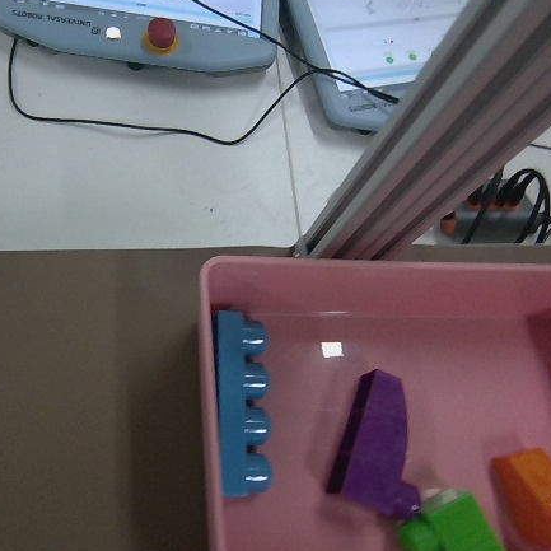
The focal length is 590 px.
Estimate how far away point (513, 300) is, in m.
0.455
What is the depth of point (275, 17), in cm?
65.7
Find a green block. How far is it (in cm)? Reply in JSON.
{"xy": [452, 538], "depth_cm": 40.1}
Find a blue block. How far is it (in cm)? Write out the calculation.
Position in the image: (242, 379)
Edge pixels: (239, 312), (248, 494)
Span in the image = sqrt((248 - 239)**2 + (494 - 312)**2) = 182 px
Physical span ~ 12.6 cm
Distance from the camera = focal length * physical span / span in the image = 590 * 12.6 / 182 = 40.8 cm
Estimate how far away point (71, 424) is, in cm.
42.3
